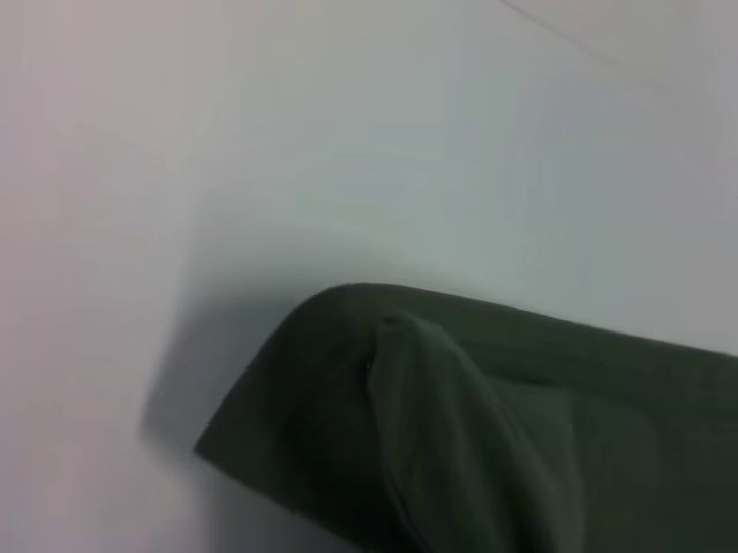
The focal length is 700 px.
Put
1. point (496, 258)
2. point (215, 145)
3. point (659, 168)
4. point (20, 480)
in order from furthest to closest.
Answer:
point (659, 168)
point (496, 258)
point (215, 145)
point (20, 480)

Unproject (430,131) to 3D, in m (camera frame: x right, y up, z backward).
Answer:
(0.034, 0.073, -0.346)

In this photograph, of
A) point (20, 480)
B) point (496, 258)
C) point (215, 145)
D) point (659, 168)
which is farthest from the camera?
point (659, 168)

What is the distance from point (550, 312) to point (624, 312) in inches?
2.39

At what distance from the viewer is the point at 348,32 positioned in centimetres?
33.2

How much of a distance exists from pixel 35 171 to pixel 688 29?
50.3 centimetres

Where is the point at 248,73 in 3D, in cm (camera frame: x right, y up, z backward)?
(-4.6, 8.6, -29.2)

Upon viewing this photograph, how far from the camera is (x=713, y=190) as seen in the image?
49.2 centimetres

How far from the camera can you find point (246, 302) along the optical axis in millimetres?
263

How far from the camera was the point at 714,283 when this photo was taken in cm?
45.5

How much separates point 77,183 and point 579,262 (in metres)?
0.256

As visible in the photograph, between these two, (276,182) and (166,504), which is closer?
(166,504)

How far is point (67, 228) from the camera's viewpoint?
0.237m

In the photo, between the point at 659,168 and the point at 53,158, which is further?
the point at 659,168

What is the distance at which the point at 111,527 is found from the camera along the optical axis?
0.220 m

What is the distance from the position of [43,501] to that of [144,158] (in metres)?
0.122

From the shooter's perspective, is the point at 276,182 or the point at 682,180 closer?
the point at 276,182

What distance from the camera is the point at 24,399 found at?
215 mm

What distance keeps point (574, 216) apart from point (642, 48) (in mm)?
181

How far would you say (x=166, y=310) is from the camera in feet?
0.816

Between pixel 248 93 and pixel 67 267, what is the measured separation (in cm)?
10.4

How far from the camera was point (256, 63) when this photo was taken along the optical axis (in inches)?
11.63

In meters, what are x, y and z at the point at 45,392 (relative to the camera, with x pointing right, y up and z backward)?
(-0.097, -0.034, -0.219)
